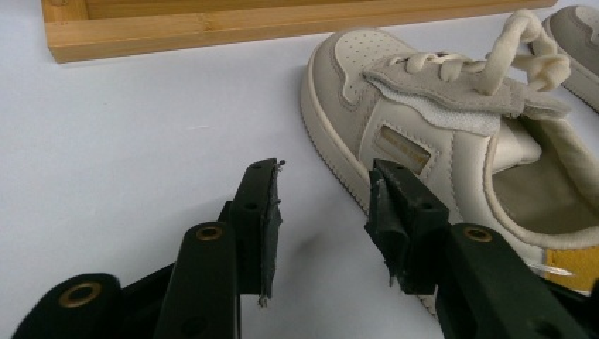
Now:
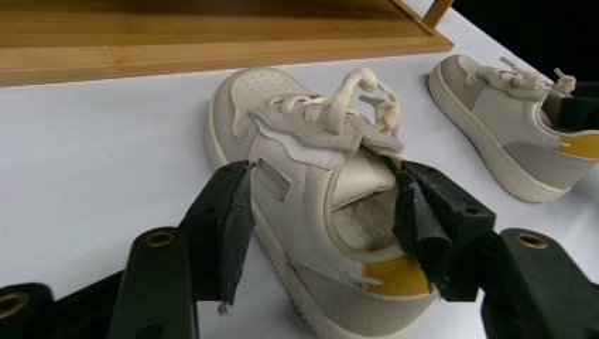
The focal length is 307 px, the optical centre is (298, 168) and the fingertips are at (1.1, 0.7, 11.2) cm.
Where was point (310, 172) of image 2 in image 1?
[458, 139]
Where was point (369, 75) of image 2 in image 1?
[533, 20]
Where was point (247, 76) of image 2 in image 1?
[350, 37]
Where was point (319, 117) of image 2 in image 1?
[461, 76]
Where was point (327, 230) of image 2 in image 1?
[490, 208]
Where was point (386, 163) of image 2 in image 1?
[528, 130]
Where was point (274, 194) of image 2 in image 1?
[406, 166]
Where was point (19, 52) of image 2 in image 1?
[117, 23]
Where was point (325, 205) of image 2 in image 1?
[485, 178]
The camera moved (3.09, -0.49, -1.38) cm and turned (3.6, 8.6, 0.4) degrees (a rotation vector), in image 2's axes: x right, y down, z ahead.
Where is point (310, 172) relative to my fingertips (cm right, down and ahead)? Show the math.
In image 1: (458, 139)
Lens distortion: small
Corrected for the turn = (458, 139) rotated by (-3.6, -8.6, -0.4) degrees = (403, 159)
Parallax in x = 403 − 310 = 93 px
Pixels from centre = 403 − 298 = 105 px
Depth = (focal length × move right − pixels from centre × move ahead) / parallax = (307 × 3.09 − 105 × (-1.38)) / 93 = (948.63 − (-144.9)) / 93 = 1093.53 / 93 = 11.8 cm
Right of the camera = (x − centre x) × depth / focal length = (310 − 298) × 11.8 / 307 = 0.5 cm
Down from the camera = (y − centre y) × depth / focal length = (172 − 168) × 11.8 / 307 = 0.2 cm
From the fingertips = (right, down, depth) − fingertips = (0.5, 0.2, 11.8) − (1.1, 0.7, 11.2) = (-0.6, -0.5, 0.6) cm
If I closed now, would that point be between the fingertips? maybe
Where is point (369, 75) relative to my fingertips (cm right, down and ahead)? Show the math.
In image 1: (533, 20)
Lens distortion: small
Corrected for the turn = (533, 20) rotated by (-3.6, -8.6, -0.4) degrees = (461, 54)
Parallax in x = 461 − 369 = 92 px
Pixels from centre = 461 − 298 = 163 px
Depth = (focal length × move right − pixels from centre × move ahead) / parallax = (307 × 3.09 − 163 × (-1.38)) / 92 = (948.63 − (-224.94)) / 92 = 1173.57 / 92 = 12.8 cm
Right of the camera = (x − centre x) × depth / focal length = (369 − 298) × 12.8 / 307 = 3.0 cm
Down from the camera = (y − centre y) × depth / focal length = (75 − 168) × 12.8 / 307 = -3.9 cm
From the fingertips = (right, down, depth) − fingertips = (3.0, -3.9, 12.8) − (1.1, 0.7, 11.2) = (1.9, -4.6, 1.6) cm
If I closed now, would that point be between the fingertips? no
